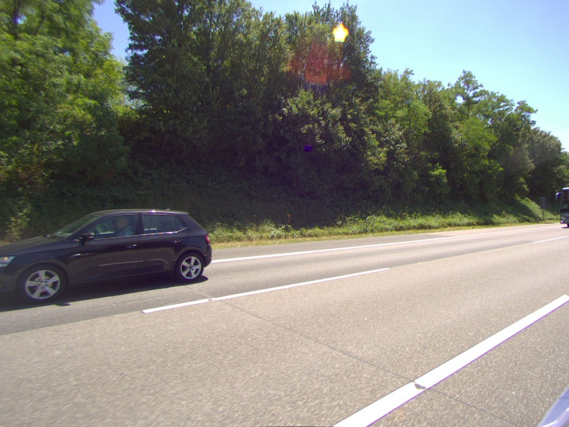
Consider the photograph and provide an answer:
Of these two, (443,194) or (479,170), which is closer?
(443,194)

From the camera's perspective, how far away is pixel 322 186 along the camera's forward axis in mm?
24304

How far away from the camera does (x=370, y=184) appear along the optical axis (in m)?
27.8

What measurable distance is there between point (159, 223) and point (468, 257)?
889 cm

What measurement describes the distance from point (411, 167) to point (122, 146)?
73.3ft

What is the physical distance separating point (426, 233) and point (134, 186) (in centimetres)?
1644

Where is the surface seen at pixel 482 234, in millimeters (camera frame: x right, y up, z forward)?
(11412, -1180, 19864)

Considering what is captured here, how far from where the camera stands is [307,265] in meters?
9.31

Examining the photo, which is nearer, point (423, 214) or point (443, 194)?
point (423, 214)

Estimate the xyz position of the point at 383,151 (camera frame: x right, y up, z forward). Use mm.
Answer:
(8001, 4847, 28125)

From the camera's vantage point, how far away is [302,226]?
67.8ft

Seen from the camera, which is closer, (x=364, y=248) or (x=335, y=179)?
(x=364, y=248)

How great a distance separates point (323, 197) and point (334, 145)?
3553 mm

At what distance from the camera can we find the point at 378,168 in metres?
29.9

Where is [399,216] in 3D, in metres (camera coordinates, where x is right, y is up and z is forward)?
(8.63, -0.24, 26.18)

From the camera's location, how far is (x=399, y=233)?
2111 cm

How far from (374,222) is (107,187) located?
1559 cm

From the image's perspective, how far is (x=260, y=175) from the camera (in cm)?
2306

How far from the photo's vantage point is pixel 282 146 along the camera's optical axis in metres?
23.1

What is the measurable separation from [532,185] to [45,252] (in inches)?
2675

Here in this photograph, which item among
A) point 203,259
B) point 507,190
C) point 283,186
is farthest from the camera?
point 507,190

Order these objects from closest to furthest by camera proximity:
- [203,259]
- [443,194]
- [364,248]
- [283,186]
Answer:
[203,259] → [364,248] → [283,186] → [443,194]

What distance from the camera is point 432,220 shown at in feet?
89.5
